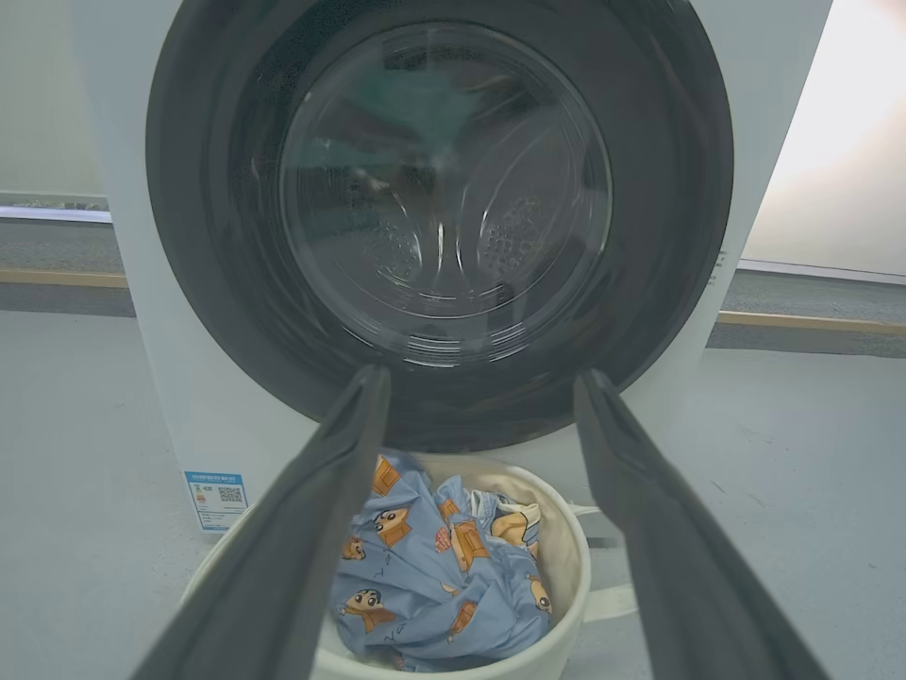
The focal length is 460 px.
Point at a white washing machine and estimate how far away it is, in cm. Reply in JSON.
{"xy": [435, 185], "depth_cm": 43.3}
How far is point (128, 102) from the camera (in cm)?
35.1
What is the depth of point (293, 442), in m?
0.531
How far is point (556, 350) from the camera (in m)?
0.472
